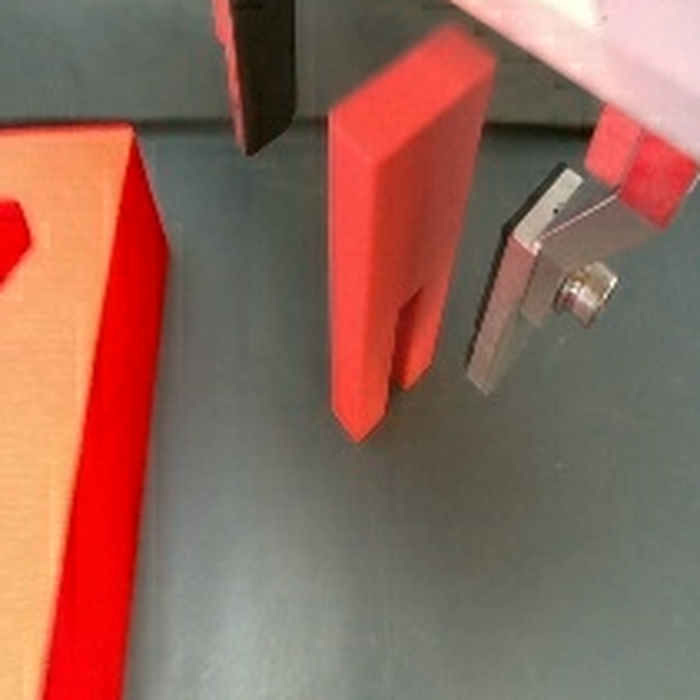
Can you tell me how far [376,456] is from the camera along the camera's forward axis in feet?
0.613

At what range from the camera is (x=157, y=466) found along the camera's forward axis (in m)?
0.183

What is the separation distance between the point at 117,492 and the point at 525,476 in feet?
0.445

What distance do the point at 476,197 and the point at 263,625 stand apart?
0.164 meters

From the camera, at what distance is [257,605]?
6.50 inches

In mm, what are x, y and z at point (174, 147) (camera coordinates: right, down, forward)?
(-86, -74, 248)

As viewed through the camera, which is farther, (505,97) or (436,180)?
(505,97)

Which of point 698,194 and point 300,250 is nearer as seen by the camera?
point 300,250

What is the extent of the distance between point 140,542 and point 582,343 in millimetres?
173

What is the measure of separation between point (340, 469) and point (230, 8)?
115mm

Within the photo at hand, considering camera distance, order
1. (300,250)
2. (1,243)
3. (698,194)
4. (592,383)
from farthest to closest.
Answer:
(698,194) > (300,250) > (592,383) > (1,243)

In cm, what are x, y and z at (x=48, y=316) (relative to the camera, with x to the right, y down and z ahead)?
(-8.8, -0.7, 14.7)

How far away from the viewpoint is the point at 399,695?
0.513 feet

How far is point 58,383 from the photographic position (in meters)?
0.139

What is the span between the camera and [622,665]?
16.2 centimetres

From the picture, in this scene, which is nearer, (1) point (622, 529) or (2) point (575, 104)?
(1) point (622, 529)

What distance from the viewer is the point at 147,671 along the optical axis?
15.6 centimetres

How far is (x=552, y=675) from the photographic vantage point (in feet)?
0.525

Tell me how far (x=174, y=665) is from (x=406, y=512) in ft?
0.268

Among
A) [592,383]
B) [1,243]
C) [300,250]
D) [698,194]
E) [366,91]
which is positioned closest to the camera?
[366,91]

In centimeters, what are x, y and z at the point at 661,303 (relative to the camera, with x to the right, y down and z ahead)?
(12.9, -1.5, 21.7)

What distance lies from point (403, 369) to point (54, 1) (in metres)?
0.206

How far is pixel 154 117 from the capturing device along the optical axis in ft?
0.807
